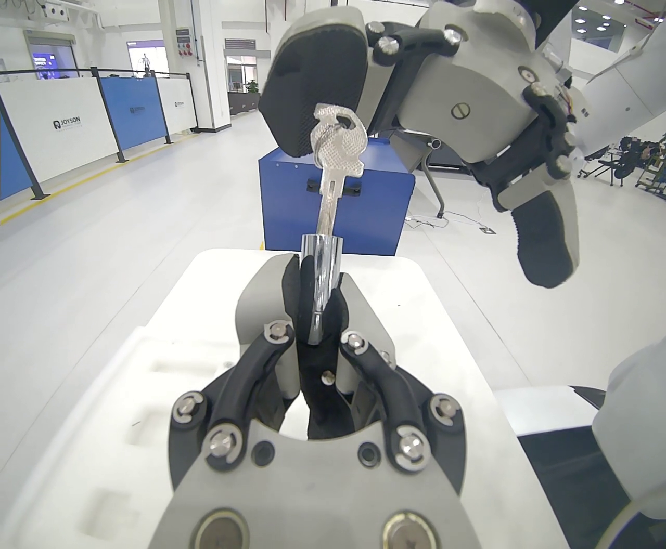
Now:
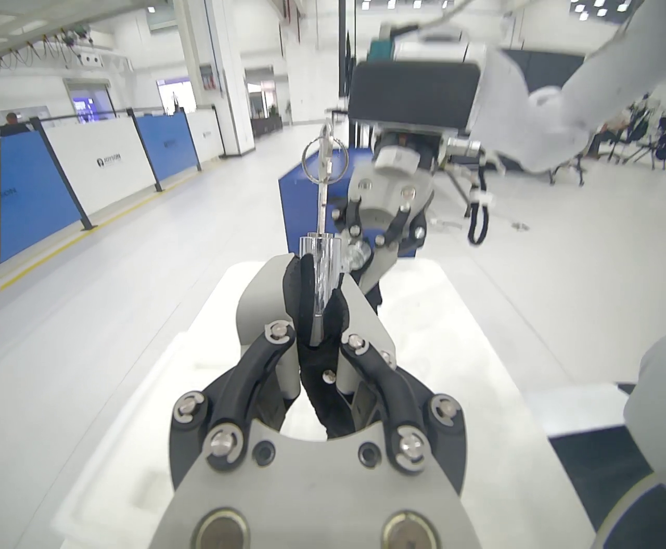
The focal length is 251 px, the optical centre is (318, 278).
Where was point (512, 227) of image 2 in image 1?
[480, 230]
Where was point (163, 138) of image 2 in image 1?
[130, 103]
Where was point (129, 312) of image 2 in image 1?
[82, 293]
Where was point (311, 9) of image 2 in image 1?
out of view
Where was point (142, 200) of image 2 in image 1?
[102, 170]
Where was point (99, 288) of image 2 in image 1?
[49, 265]
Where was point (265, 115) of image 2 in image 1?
[244, 90]
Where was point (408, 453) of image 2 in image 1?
on the gripper
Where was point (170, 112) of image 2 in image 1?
[140, 75]
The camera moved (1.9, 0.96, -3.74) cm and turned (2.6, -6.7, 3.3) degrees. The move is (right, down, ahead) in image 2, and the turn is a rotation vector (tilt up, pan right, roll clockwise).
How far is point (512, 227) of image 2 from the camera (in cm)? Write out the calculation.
In image 1: (480, 230)
Lens distortion: too large to triangulate
Estimated depth ≈ 220.3 cm
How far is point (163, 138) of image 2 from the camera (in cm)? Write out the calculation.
In image 1: (130, 103)
Lens distortion: too large to triangulate
Estimated depth ≈ 386.1 cm
